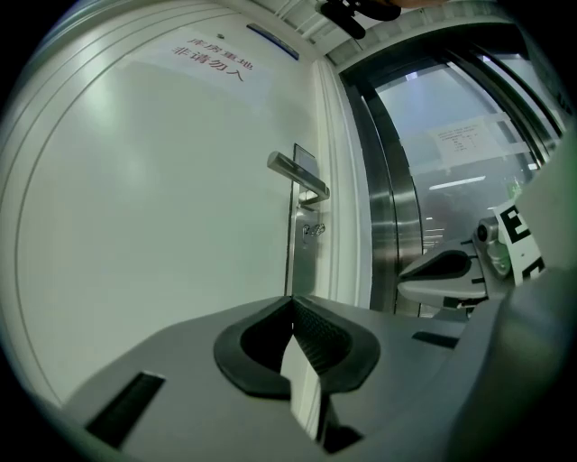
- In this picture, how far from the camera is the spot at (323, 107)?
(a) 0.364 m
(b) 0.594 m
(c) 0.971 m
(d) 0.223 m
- (a) 0.364 m
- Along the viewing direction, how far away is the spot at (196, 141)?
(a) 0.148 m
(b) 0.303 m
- (a) 0.148 m
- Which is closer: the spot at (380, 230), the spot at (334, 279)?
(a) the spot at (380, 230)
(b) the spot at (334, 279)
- (b) the spot at (334, 279)
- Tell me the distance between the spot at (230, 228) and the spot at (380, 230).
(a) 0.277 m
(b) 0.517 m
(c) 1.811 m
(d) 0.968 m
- (b) 0.517 m
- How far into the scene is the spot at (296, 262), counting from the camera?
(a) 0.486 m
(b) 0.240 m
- (b) 0.240 m
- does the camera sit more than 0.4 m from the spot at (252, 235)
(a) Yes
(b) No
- (b) No
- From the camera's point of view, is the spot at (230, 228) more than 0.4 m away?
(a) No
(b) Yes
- (a) No
